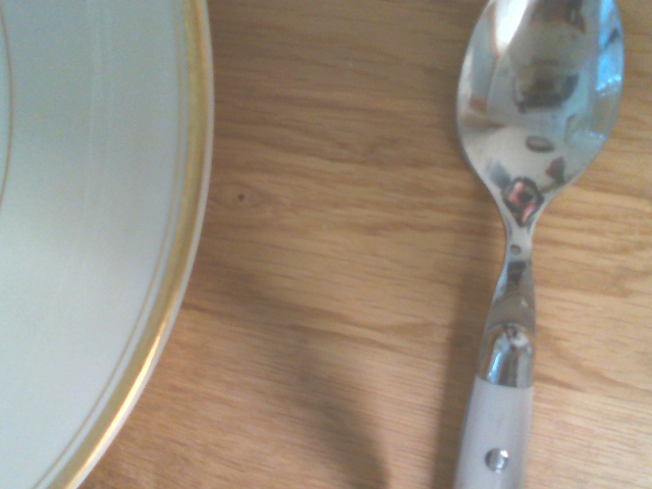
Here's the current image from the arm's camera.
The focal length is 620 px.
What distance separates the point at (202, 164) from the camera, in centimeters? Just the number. 12.5
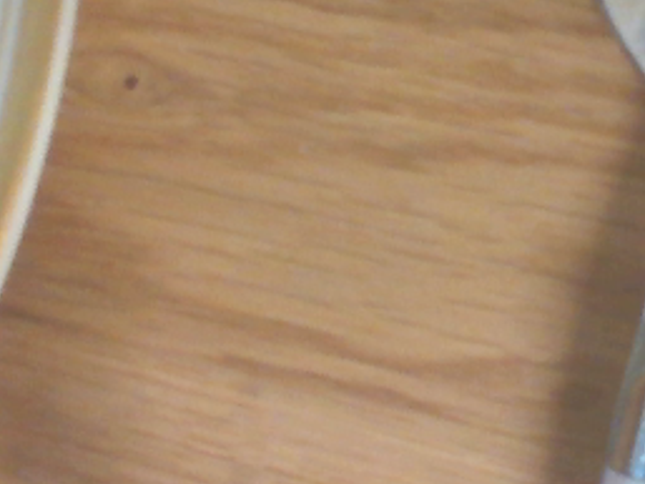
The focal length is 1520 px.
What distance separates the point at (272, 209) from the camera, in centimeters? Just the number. 17.9
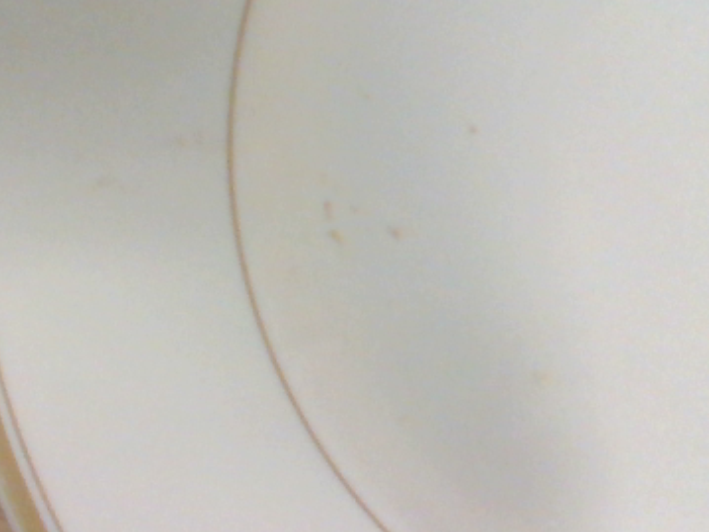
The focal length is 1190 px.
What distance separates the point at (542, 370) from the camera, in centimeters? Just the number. 19.7
